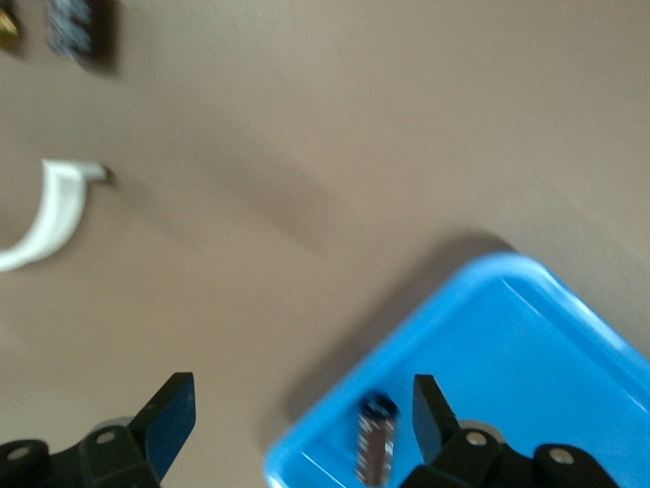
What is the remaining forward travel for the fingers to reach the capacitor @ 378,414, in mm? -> about 118 mm
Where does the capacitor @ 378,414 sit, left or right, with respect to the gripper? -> right
